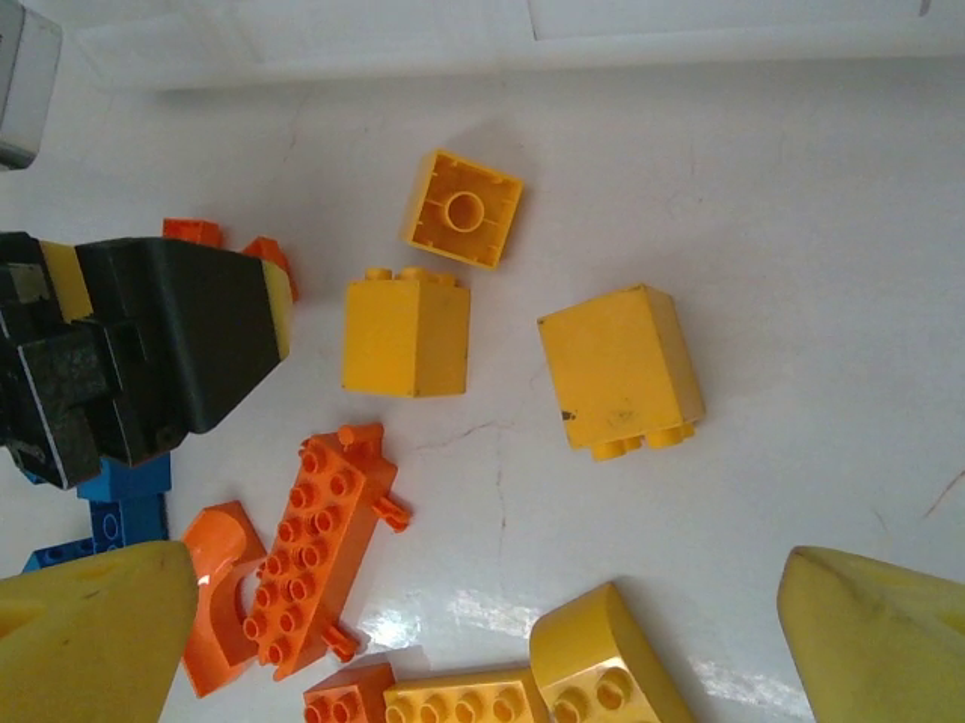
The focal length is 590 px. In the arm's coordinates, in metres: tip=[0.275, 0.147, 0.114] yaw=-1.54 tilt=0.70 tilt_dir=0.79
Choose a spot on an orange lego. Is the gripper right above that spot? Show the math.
Orange lego: pixel (340, 497)
Spot straight below the gripper: (653, 478)
Gap right in the picture ≈ -0.114 m
Gap up in the picture ≈ -0.016 m
Picture right, in the arm's axes = (cos(yaw), sin(yaw)) = (cos(-1.54), sin(-1.54)) = (0.031, -1.000)
Picture up, in the arm's axes = (-sin(yaw), cos(yaw)) = (1.000, 0.031)
Move = gap right × picture right + gap up × picture up = -0.114 × (0.031, -1.000) + (-0.016) × (1.000, 0.031) = (-0.020, 0.114) m
New position = tip + move = (0.275, 0.147) + (-0.020, 0.114) = (0.255, 0.261) m
Length of the move = √((-0.020)² + 0.114²) = 0.116 m
Lined up (within 0.02 m)? 0.116 ≥ 0.02, so no
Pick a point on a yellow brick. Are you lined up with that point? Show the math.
Yellow brick: pixel (407, 323)
Spot straight below the gripper: (653, 478)
Gap right in the picture ≈ -0.071 m
Gap up in the picture ≈ 0.048 m
Picture right, in the arm's axes = (cos(yaw), sin(yaw)) = (cos(-1.54), sin(-1.54)) = (0.031, -1.000)
Picture up, in the arm's axes = (-sin(yaw), cos(yaw)) = (1.000, 0.031)
Move = gap right × picture right + gap up × picture up = -0.071 × (0.031, -1.000) + 0.048 × (1.000, 0.031) = (0.046, 0.072) m
New position = tip + move = (0.275, 0.147) + (0.046, 0.072) = (0.321, 0.219) m
Length of the move = √(0.046² + 0.072²) = 0.085 m
Lined up (within 0.02 m)? 0.085 ≥ 0.02, so no
